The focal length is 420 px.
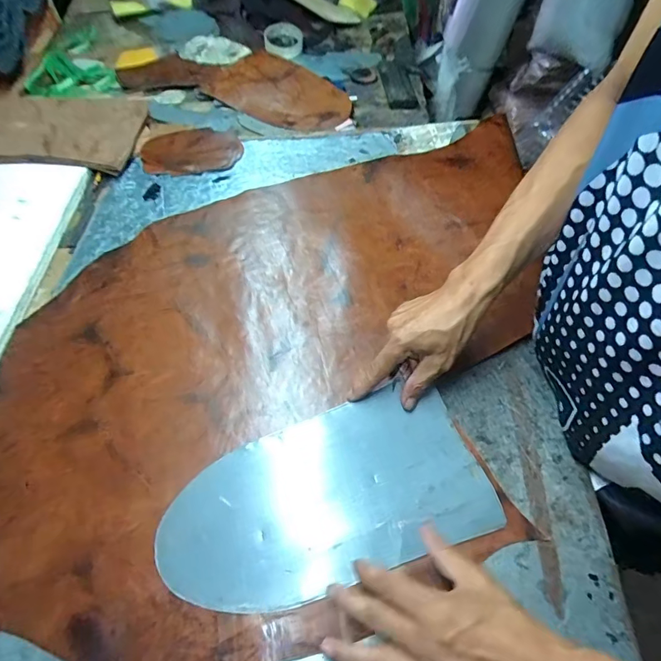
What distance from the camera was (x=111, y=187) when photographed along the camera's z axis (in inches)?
26.55

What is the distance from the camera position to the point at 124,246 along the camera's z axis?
61.2 cm

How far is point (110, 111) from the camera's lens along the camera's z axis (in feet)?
2.415

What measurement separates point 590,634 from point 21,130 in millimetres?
976

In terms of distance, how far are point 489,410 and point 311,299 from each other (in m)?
0.245

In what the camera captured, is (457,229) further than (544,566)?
Yes

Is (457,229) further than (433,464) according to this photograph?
Yes

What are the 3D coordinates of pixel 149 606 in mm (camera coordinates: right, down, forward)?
(-155, 236, 362)

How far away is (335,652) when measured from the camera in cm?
32.8

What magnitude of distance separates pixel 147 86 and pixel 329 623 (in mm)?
978

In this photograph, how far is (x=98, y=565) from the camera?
380 mm

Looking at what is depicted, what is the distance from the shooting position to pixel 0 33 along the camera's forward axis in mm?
820

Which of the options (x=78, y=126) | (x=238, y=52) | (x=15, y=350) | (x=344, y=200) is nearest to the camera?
(x=15, y=350)

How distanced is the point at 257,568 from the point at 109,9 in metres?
1.235

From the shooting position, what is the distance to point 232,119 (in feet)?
2.616

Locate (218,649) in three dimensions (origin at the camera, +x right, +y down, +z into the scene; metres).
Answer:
(-0.091, 0.260, 0.344)

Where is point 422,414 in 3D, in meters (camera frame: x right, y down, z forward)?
(0.097, 0.088, 0.443)

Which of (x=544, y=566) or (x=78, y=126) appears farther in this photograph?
(x=78, y=126)

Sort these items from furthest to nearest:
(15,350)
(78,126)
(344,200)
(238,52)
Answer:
(238,52), (78,126), (344,200), (15,350)

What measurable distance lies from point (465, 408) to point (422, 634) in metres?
0.216

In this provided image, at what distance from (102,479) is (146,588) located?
117 millimetres

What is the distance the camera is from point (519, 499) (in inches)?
15.55

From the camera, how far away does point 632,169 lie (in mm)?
261
